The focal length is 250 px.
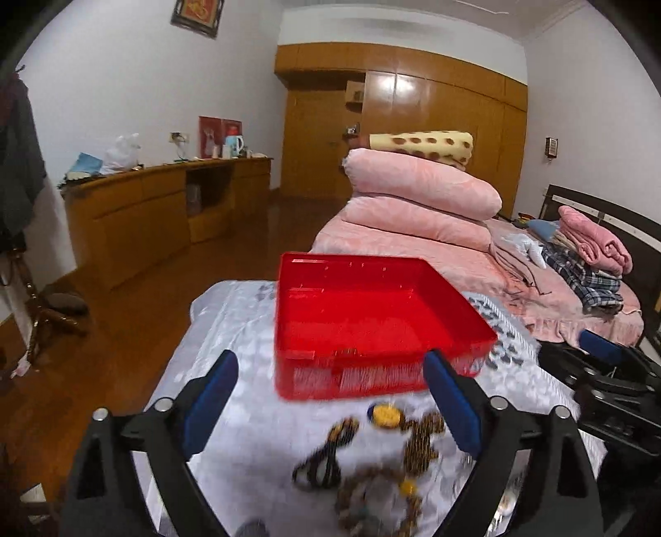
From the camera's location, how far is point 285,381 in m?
0.21

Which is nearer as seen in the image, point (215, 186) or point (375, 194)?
point (375, 194)

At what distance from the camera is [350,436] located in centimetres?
19.7

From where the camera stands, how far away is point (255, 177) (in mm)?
2356

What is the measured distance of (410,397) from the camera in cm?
24.6

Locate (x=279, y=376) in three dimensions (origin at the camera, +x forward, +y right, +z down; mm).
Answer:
(217, -47, 86)

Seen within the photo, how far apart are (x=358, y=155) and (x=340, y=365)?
88.0 cm

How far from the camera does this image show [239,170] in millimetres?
2034

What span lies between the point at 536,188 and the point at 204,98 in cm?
380.4

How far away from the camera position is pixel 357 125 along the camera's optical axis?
3.03m

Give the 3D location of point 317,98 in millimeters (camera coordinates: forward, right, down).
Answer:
(3132, -213, -2783)

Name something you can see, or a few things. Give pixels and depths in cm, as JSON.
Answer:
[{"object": "beads", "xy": [377, 475], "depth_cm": 16.5}, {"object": "red tray", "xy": [372, 313], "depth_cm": 38.8}]

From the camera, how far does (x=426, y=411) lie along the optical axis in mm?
230

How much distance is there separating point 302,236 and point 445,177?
149.8 centimetres

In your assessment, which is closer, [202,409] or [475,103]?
[202,409]

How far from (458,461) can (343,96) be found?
4071 millimetres

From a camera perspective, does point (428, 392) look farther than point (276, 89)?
No

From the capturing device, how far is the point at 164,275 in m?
1.30
